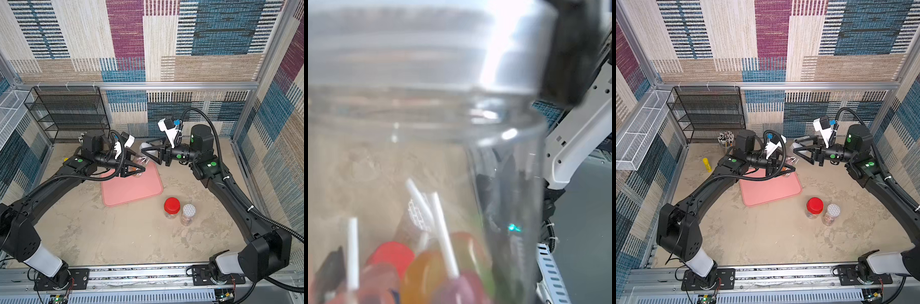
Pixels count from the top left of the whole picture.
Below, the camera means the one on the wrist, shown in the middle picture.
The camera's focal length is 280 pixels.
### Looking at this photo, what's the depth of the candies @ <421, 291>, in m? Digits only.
0.057

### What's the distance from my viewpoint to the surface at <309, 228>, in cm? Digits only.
5.9

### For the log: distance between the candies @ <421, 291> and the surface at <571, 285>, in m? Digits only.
0.561

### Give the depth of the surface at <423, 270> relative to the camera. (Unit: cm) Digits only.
5.7

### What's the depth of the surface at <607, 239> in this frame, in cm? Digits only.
67.4

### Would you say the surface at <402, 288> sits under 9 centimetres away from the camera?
yes

